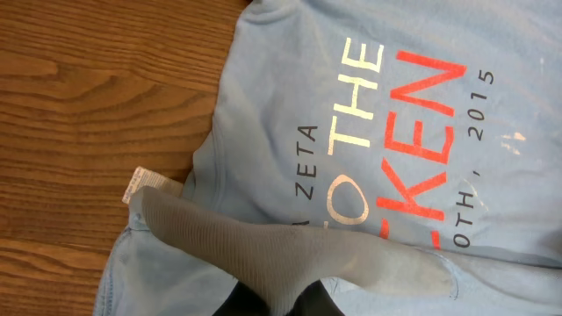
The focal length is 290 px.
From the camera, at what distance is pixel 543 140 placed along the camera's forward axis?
0.242 meters

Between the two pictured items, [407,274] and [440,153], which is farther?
[440,153]

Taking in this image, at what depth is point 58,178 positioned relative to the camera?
19.2 cm

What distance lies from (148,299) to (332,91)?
19.3 cm

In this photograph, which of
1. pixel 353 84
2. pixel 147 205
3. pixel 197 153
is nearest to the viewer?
pixel 147 205

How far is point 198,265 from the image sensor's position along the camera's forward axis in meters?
0.187

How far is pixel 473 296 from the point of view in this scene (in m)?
0.213

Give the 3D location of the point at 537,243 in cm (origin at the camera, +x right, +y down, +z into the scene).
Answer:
(20.9, 6.9, 23.1)

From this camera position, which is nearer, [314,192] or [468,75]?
[314,192]

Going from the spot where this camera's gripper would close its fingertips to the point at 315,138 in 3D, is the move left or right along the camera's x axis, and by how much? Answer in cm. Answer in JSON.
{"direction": "right", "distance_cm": 2.6}

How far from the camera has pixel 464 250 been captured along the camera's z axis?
0.223 metres

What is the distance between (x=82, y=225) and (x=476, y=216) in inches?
11.56

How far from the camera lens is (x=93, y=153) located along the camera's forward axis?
0.196 metres

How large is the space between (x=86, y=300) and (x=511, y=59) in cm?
38.0

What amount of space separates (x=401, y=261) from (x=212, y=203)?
14.0 cm

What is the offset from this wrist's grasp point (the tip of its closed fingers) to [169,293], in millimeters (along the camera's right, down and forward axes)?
(-72, 53, 88)

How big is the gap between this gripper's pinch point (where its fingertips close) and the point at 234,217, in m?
0.109

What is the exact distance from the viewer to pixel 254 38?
21.8 centimetres

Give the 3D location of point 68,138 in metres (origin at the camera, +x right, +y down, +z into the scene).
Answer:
(-0.148, -0.014, 0.195)

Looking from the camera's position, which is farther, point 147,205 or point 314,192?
point 314,192

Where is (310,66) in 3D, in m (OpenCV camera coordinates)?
(0.022, -0.072, 0.221)

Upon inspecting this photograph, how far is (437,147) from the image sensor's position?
229 mm

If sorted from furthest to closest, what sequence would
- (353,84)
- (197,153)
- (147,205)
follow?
(353,84) → (197,153) → (147,205)

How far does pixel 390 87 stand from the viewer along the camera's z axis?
8.99 inches

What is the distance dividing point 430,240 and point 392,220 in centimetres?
3.5

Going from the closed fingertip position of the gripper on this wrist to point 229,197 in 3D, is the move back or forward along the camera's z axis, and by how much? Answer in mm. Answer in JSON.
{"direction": "forward", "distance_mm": 104}

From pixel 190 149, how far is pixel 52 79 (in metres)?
0.107
